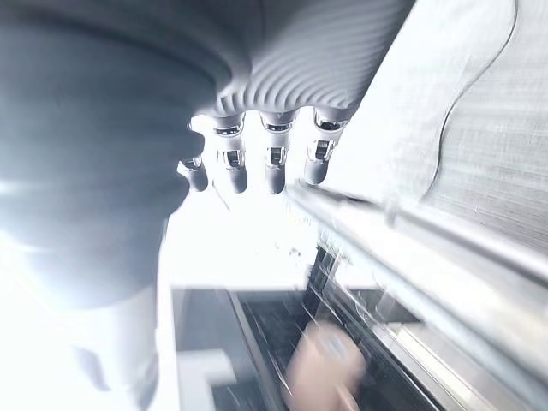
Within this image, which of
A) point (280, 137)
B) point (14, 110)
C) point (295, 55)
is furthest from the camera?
point (280, 137)

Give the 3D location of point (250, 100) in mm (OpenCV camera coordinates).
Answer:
(-3, -34, 78)

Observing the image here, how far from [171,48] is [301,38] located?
0.028 m

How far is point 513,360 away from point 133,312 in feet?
0.472

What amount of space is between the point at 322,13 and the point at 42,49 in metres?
0.048

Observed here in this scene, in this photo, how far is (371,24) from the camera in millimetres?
51

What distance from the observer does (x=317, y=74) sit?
0.223 ft

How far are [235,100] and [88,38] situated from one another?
46mm

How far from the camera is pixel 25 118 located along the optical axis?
0.037 meters

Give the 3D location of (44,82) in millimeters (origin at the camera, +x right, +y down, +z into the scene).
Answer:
(-28, -18, 35)

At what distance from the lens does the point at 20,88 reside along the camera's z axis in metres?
0.035

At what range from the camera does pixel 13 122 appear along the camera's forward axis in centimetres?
3.9

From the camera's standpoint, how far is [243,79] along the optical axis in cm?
6.7

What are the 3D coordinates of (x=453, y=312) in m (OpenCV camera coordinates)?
(0.101, 0.048, 0.141)

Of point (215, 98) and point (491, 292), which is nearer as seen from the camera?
point (215, 98)

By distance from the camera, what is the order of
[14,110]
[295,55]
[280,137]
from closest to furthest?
[14,110] < [295,55] < [280,137]

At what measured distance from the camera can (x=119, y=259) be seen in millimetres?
59

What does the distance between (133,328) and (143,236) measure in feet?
0.077

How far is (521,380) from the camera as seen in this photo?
0.101 meters

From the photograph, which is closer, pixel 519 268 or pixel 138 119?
pixel 138 119

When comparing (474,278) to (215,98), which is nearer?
(215,98)

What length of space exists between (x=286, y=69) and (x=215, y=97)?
1.9 centimetres

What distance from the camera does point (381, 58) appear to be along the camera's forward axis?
65 mm
